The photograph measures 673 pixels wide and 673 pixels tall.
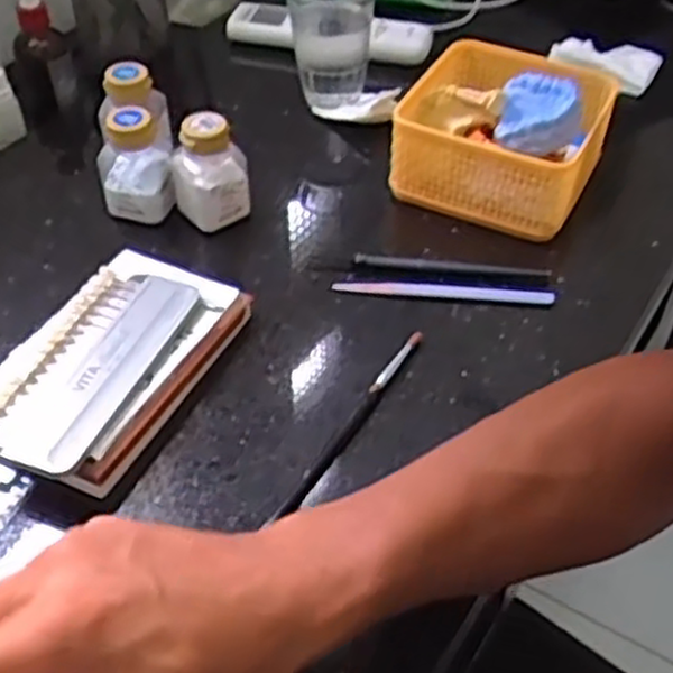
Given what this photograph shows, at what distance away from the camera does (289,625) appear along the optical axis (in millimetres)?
317

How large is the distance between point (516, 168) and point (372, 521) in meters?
0.299

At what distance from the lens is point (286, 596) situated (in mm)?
320

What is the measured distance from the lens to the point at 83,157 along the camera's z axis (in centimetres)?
77.2

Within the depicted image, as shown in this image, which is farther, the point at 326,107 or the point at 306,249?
the point at 326,107

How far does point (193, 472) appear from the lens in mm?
467

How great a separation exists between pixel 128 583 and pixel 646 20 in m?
0.826

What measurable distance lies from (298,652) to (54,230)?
1.257 ft

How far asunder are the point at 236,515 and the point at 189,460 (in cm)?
4.4

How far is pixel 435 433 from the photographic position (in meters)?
0.486

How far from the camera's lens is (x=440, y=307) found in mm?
558

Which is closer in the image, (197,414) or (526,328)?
(197,414)

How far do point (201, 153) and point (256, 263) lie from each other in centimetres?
8.0

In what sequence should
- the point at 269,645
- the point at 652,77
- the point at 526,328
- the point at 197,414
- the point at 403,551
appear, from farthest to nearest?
the point at 652,77 > the point at 526,328 > the point at 197,414 > the point at 403,551 > the point at 269,645

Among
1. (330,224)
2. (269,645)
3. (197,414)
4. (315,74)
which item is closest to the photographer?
(269,645)

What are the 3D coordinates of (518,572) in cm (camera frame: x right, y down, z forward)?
(8.3, 10.7, 38.6)

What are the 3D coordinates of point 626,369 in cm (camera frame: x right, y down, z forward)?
(14.3, 1.6, 42.1)

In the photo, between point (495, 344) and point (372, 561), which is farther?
point (495, 344)

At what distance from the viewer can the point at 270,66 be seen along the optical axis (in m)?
0.804

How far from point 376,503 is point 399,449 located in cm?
10.7

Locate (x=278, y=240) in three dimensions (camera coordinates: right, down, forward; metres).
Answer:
(-0.040, -0.067, 0.607)

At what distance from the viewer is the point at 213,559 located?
329mm

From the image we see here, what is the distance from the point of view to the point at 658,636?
1.116 meters
